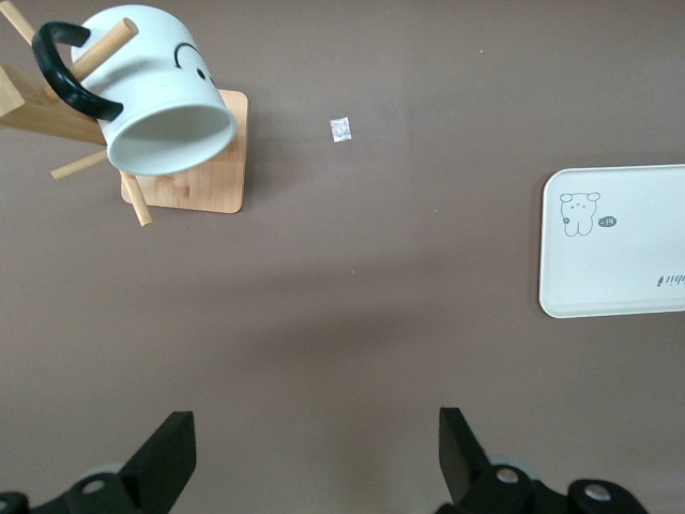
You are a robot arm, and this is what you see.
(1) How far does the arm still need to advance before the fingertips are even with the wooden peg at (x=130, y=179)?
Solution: Roughly 18.0 centimeters.
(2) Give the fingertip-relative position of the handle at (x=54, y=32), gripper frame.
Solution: Left 15.0 centimeters, up 18.2 centimeters, forward 7.8 centimeters.
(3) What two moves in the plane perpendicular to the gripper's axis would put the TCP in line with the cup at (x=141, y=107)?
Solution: Left 11.6 centimeters, up 14.9 centimeters.
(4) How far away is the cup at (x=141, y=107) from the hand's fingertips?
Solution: Roughly 21.5 centimeters.
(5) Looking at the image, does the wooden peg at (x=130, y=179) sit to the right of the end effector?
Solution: No.
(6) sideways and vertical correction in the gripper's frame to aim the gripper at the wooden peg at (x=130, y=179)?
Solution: Left 16.5 centimeters, up 11.3 centimeters.
